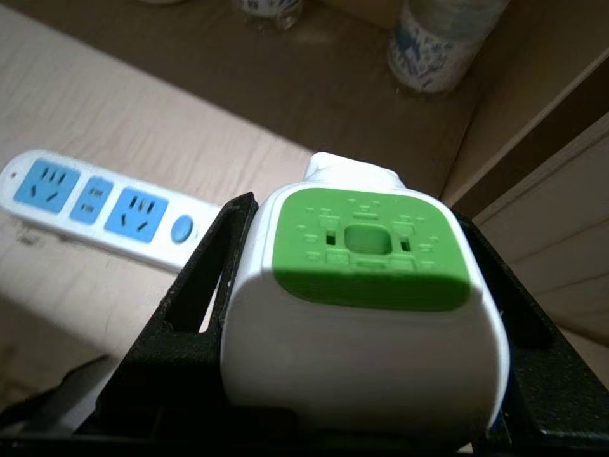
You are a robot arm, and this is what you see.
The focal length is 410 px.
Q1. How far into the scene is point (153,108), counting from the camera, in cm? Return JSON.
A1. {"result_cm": 35.0}

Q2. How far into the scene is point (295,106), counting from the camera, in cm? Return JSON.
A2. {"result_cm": 36.1}

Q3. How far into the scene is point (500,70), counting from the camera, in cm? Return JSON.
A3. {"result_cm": 34.1}

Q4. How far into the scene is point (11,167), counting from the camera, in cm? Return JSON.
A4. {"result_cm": 29.0}

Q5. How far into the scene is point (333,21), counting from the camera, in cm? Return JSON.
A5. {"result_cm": 39.3}

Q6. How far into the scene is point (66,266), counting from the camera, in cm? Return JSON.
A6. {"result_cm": 30.2}

